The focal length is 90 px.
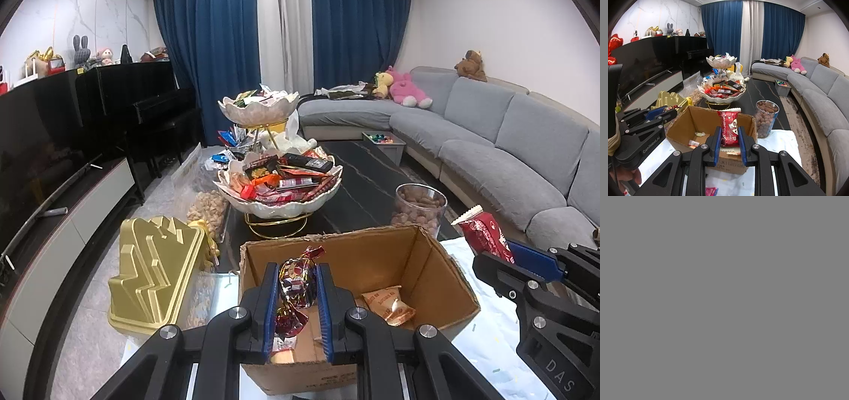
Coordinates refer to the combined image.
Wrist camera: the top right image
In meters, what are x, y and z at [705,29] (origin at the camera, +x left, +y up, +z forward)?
(0.700, 2.180, 2.001)

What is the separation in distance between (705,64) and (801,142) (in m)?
2.24

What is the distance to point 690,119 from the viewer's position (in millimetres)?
331

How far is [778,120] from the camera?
18.87 inches

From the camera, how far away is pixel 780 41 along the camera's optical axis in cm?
179.1

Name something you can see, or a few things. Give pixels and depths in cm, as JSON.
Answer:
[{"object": "red packet", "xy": [730, 128], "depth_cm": 11.2}]

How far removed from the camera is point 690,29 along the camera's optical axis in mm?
1759

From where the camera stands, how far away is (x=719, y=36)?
2.02m

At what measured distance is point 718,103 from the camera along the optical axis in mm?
476

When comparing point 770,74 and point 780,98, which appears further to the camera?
point 770,74

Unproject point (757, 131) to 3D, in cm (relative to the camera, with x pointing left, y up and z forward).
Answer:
(-11.5, -11.6, 36.7)

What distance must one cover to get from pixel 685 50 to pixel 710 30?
1.05m

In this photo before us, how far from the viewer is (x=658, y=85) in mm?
1047

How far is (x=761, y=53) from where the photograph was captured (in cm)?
216.9

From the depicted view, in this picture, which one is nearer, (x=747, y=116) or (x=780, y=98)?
(x=747, y=116)

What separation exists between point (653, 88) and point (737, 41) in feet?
7.10

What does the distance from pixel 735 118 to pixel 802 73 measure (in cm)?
225.4

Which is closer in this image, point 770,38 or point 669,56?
point 669,56
